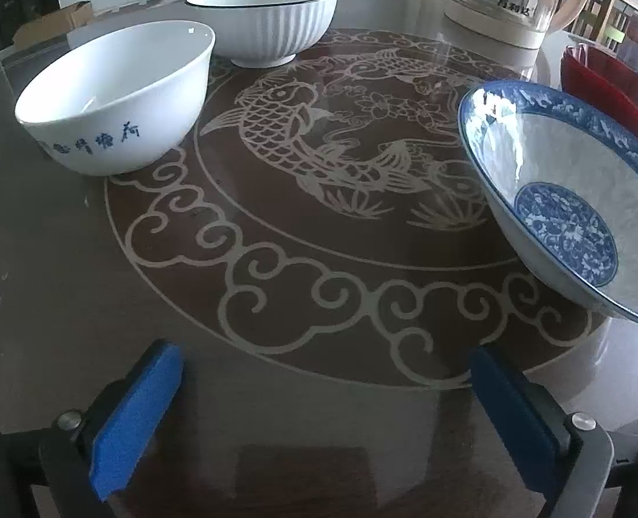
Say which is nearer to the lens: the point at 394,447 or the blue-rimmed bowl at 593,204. The point at 394,447
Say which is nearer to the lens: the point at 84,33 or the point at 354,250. The point at 354,250
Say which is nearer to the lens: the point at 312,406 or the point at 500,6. The point at 312,406
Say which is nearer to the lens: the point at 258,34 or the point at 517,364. The point at 517,364
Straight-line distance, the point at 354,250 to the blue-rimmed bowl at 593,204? Approx. 14.6 cm
